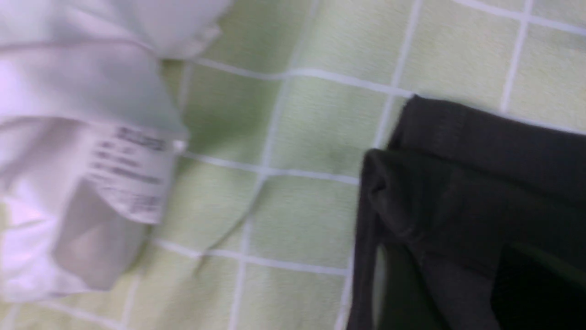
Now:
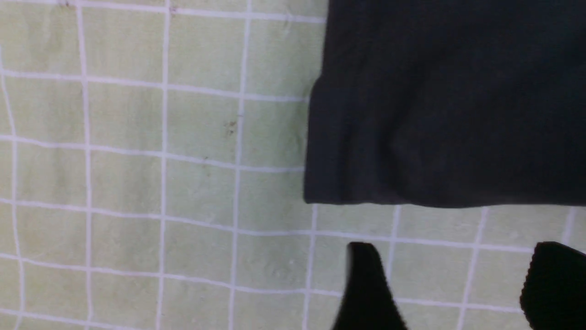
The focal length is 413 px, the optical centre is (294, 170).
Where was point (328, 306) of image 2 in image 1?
out of view
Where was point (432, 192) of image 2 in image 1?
out of view
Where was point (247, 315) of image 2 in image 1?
out of view
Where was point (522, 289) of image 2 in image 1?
on the gripper
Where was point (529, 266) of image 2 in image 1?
on the gripper
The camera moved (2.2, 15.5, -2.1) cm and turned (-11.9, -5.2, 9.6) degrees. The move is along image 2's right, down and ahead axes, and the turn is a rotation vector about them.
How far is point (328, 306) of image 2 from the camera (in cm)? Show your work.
Same point in image 1: out of view, so can't triangulate
Depth by eye ≈ 26.2 cm
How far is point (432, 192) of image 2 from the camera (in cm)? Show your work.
Same point in image 1: out of view, so can't triangulate
Depth by eye ≈ 23.3 cm
